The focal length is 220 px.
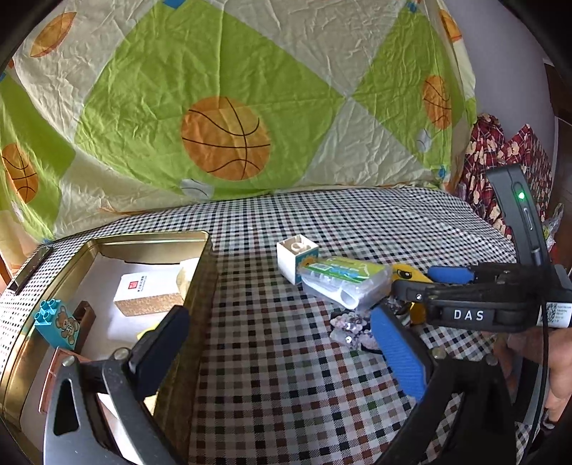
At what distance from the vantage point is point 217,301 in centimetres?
21.2

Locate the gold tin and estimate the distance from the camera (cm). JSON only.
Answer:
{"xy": [200, 286], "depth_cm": 18.0}

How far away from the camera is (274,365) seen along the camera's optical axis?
0.506 ft

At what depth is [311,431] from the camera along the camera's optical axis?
0.106 metres

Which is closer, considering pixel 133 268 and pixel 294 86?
pixel 133 268

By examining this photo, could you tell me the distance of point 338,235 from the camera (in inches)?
12.34

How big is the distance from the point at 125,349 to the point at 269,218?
310 mm

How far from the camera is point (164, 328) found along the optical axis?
8.1cm

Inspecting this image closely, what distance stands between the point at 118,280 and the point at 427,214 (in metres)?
0.543

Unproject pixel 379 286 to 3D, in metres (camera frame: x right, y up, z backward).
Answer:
(0.082, -0.034, -0.163)

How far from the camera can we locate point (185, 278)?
19.8cm

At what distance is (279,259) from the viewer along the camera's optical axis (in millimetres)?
231

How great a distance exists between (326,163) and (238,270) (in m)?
0.290

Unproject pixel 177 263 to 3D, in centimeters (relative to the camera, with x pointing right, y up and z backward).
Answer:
(-12.7, -2.3, -25.2)

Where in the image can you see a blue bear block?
(57,322)

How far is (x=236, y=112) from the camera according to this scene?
31.8cm

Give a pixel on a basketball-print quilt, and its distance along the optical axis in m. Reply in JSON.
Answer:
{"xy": [225, 140], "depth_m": 0.338}

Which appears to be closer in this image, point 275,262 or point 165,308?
point 165,308

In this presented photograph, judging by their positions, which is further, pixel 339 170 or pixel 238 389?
pixel 339 170

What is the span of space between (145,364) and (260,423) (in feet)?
0.326
